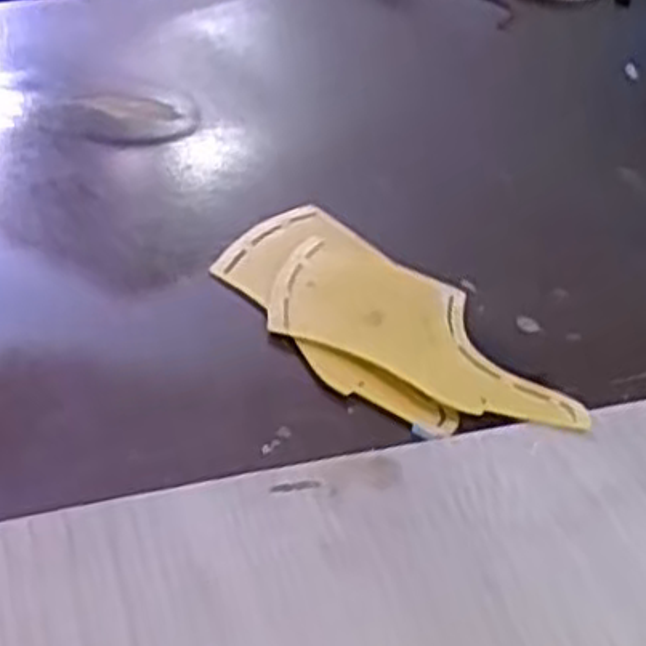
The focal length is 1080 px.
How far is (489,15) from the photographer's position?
2.425 feet

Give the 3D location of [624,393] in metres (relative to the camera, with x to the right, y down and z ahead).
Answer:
(0.118, 0.029, 0.435)

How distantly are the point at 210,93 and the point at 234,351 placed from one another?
0.262 meters

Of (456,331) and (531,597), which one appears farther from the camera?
(456,331)

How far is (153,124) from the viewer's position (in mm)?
571

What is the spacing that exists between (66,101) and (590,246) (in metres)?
0.282

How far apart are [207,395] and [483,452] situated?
0.350ft

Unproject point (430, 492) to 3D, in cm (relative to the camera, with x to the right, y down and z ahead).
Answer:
(3.7, 5.9, 37.0)

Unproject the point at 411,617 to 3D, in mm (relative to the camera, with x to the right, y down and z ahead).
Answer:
(27, 91, 328)

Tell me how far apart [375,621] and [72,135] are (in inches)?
13.33

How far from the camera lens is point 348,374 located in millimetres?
420

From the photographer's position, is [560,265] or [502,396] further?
[560,265]

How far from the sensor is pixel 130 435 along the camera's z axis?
0.398m

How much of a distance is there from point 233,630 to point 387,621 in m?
0.048

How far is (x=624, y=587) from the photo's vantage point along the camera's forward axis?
346 millimetres

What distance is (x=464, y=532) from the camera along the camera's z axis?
35.6cm

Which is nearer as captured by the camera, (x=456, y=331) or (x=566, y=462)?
(x=566, y=462)

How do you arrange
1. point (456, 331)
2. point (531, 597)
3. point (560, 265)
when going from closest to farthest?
point (531, 597)
point (456, 331)
point (560, 265)

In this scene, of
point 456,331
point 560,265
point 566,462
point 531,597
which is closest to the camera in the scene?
point 531,597

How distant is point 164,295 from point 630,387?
194mm

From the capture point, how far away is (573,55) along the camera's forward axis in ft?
2.339

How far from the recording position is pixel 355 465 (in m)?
0.377

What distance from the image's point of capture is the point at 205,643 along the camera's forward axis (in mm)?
307
